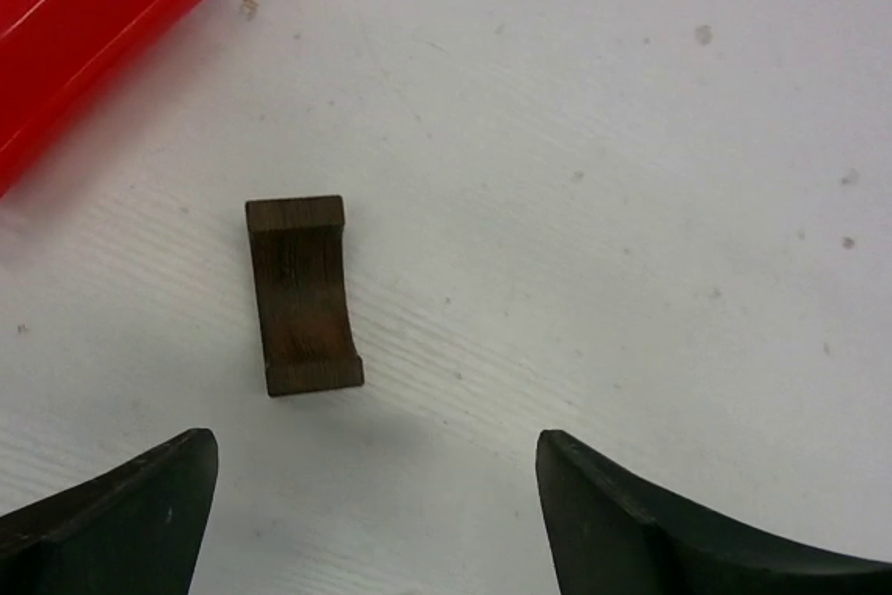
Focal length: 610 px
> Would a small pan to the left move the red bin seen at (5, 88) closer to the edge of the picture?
no
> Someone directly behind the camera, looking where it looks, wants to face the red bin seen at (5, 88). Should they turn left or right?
left
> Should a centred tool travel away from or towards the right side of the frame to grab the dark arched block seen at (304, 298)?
away from
